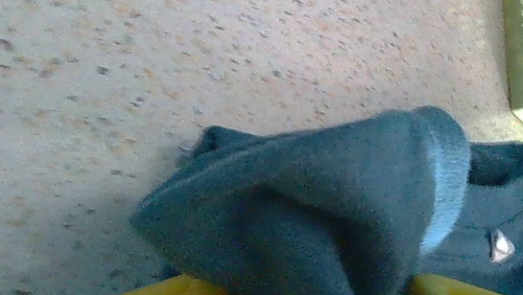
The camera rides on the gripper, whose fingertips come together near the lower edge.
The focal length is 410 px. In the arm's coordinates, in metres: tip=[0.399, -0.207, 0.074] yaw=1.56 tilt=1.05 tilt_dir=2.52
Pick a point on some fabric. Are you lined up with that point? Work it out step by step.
Fabric: pixel (316, 224)
Spot straight below the gripper: (316, 294)
Offset right in the picture ~ -0.016 m
Offset up in the picture ~ 0.014 m
Picture right, in the arm's axes = (cos(yaw), sin(yaw)) = (cos(1.56), sin(1.56)) = (0.011, 1.000)
Picture up, in the arm's axes = (-sin(yaw), cos(yaw)) = (-1.000, 0.011)
Move = offset right * picture right + offset up * picture up = -0.016 * (0.011, 1.000) + 0.014 * (-1.000, 0.011) = (-0.014, -0.016) m
Goal = tip + move = (0.399, -0.207) + (-0.014, -0.016) = (0.385, -0.223) m
Length of the move = sqrt((-0.014)**2 + (-0.016)**2) = 0.021 m
Lined up (within 0.02 m)? 0.021 >= 0.02, so no
